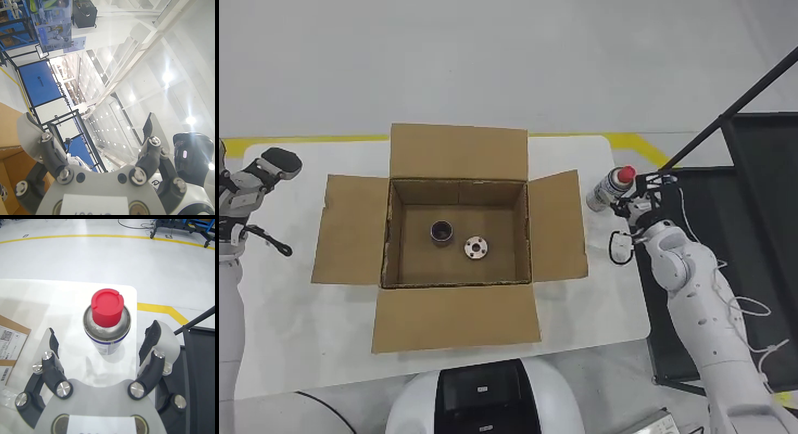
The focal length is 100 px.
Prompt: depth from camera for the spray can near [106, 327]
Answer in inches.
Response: about 5 inches

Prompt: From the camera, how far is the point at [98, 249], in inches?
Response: about 59 inches

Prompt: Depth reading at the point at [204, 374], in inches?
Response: about 15 inches

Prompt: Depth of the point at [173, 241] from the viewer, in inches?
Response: about 61 inches

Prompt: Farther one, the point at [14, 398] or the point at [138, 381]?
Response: the point at [14, 398]

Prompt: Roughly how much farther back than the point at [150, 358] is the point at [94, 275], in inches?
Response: about 46 inches

